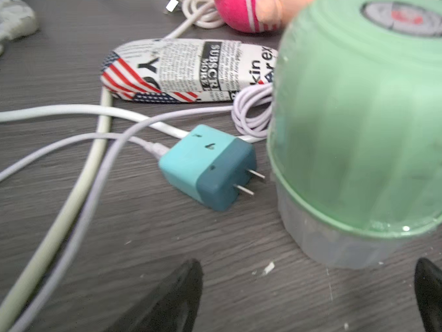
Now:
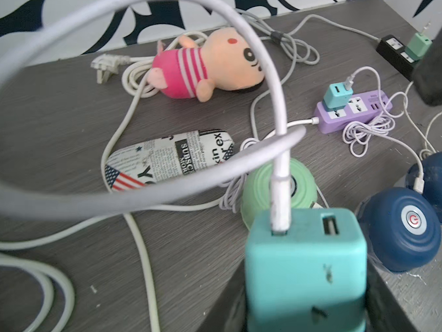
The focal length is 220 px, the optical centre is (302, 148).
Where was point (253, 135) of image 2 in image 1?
hidden
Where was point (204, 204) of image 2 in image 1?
hidden
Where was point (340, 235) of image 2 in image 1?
moved
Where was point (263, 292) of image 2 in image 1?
moved
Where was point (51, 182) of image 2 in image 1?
[56, 72]
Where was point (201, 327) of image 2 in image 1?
on the gripper
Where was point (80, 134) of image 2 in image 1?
[118, 43]
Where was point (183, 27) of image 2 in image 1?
out of view
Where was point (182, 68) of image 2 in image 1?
out of view
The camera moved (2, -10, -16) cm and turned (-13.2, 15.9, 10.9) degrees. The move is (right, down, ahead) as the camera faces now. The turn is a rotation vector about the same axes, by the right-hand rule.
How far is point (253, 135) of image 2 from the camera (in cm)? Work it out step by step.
Match in image 1: hidden, so can't triangulate
Depth ≈ 38.2 cm
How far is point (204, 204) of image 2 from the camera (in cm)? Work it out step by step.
Match in image 1: hidden, so can't triangulate
Depth ≈ 30.6 cm
